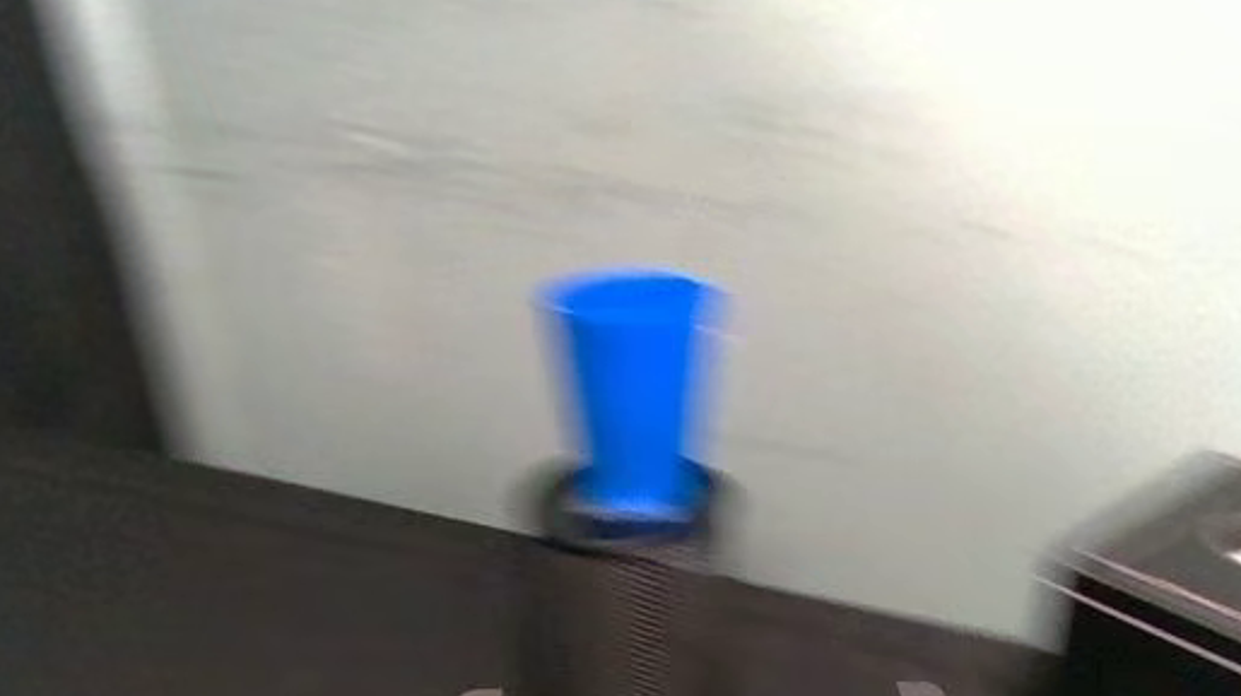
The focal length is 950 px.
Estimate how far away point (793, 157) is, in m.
0.66
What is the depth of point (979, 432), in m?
0.67
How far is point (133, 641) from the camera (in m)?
0.46
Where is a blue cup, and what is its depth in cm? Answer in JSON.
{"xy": [634, 326], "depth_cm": 33.3}
